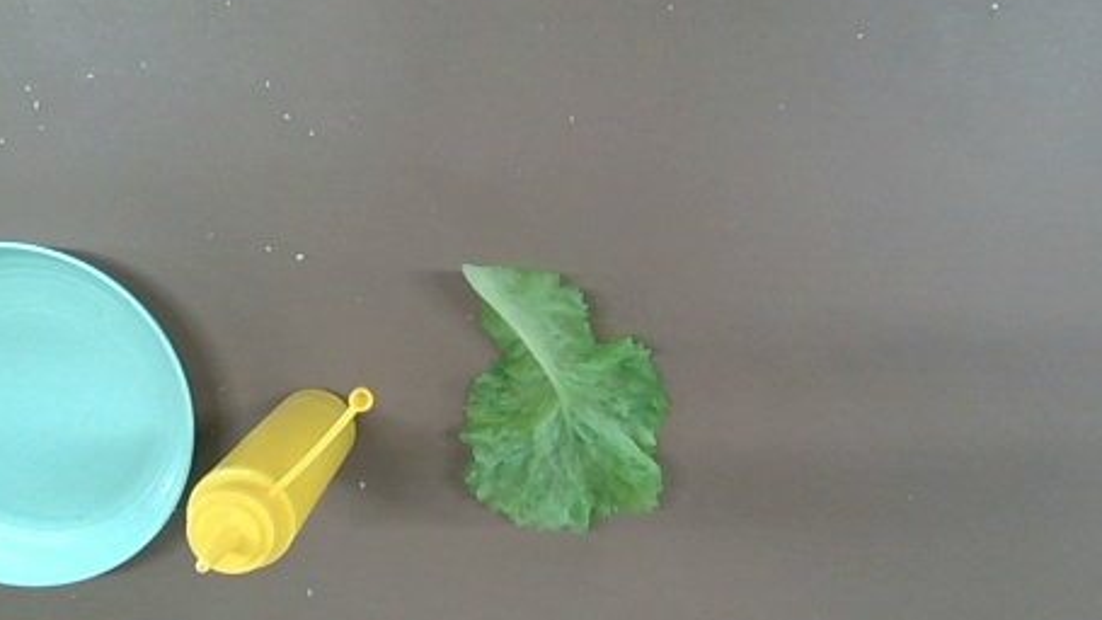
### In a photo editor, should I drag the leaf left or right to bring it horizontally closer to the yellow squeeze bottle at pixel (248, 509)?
left

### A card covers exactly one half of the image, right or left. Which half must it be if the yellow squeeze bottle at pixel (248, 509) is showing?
right

